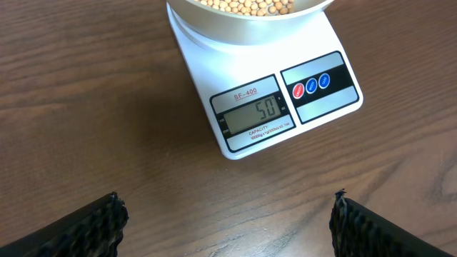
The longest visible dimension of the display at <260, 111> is 0.051 m.
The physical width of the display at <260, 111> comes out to 0.020 m.
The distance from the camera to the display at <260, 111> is 0.217 m.
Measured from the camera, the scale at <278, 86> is 0.221 m away.
